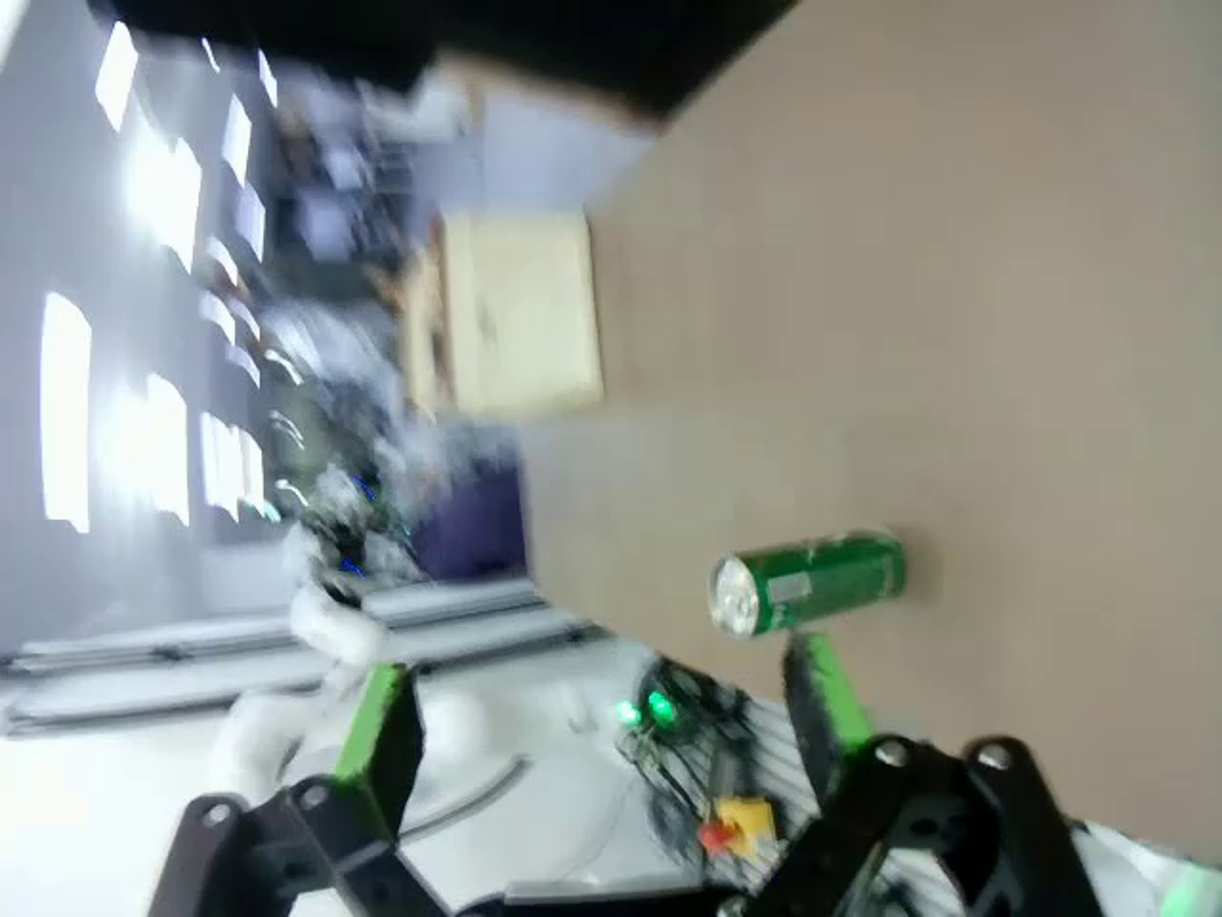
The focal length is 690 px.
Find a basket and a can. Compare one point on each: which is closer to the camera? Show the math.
Basket: pixel (516, 318), depth ≈ 84.1 cm
Can: pixel (804, 585), depth ≈ 39.7 cm
Depths: 39.7 < 84.1
Closer: can
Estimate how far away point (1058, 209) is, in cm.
30.6
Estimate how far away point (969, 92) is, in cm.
34.4
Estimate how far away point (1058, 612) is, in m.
0.332
